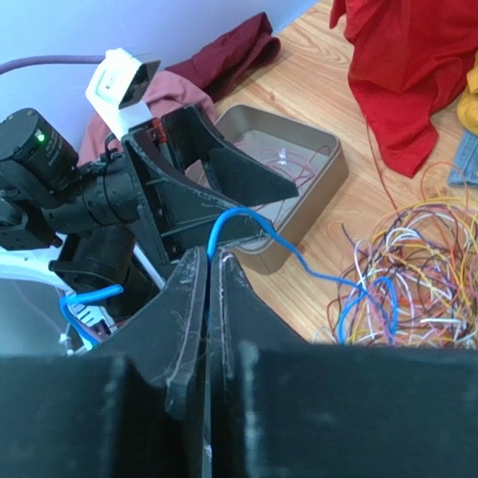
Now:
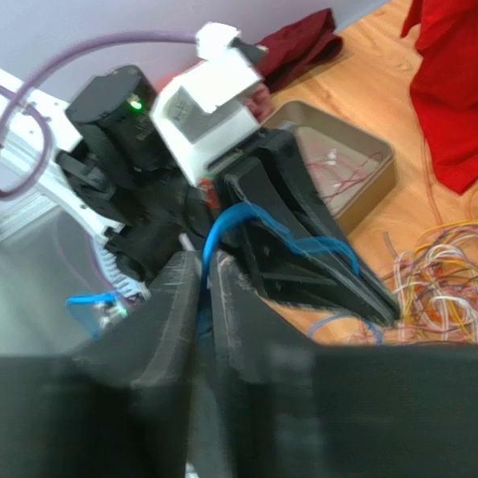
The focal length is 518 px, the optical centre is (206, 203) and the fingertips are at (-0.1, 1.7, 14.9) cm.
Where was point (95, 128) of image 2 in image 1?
[11, 162]
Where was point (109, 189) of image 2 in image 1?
[23, 219]
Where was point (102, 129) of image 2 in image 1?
[17, 162]
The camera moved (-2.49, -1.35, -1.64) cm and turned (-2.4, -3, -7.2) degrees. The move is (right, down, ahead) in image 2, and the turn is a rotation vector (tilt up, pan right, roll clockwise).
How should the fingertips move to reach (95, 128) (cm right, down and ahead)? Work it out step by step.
In image 1: (11, 162)
Lens distortion: small
Corrected for the turn = (11, 162) rotated by (2.4, 3, 7.2) degrees = (48, 119)
Shift in x = 48 - 95 = -47 px
Pixels from centre = 48 - 206 = -158 px
Depth = (focal length · move right - pixels from centre · move ahead) / shift = (518 · (-2.49) - (-158) · (-1.64)) / (-47) = (-1289.82 - 259.12) / (-47) = -1548.94 / (-47) = 33.0 cm
Right of the camera = (x - centre x) · depth / focal length = (95 - 206) · 33.0 / 518 = -7.1 cm
Down from the camera = (y - centre y) · depth / focal length = (128 - 203) · 33.0 / 518 = -4.8 cm
From the fingertips = (right, down, depth) - fingertips = (-7.1, -4.8, 33.0) - (-0.1, 1.7, 14.9) = (-7.0, -6.5, 18.1) cm
Is that point where the fingertips would close? no
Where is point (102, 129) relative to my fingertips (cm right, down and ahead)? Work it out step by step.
In image 1: (17, 162)
Lens distortion: small
Corrected for the turn = (17, 162) rotated by (2.4, 3, 7.2) degrees = (54, 120)
Shift in x = 54 - 102 = -48 px
Pixels from centre = 54 - 206 = -152 px
Depth = (focal length · move right - pixels from centre · move ahead) / shift = (518 · (-2.49) - (-152) · (-1.64)) / (-48) = (-1289.82 - 249.28) / (-48) = -1539.1 / (-48) = 32.1 cm
Right of the camera = (x - centre x) · depth / focal length = (102 - 206) · 32.1 / 518 = -6.4 cm
Down from the camera = (y - centre y) · depth / focal length = (129 - 203) · 32.1 / 518 = -4.6 cm
From the fingertips = (right, down, depth) - fingertips = (-6.4, -4.6, 32.1) - (-0.1, 1.7, 14.9) = (-6.3, -6.3, 17.2) cm
Is that point where the fingertips would close? no
